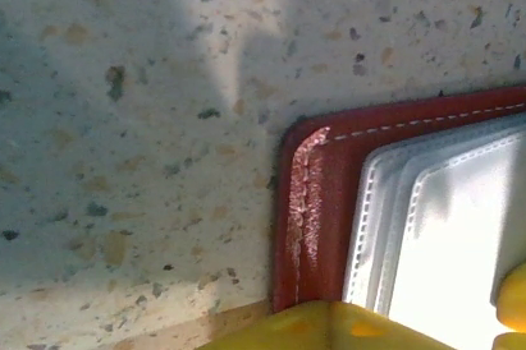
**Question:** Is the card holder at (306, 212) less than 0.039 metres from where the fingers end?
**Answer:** yes

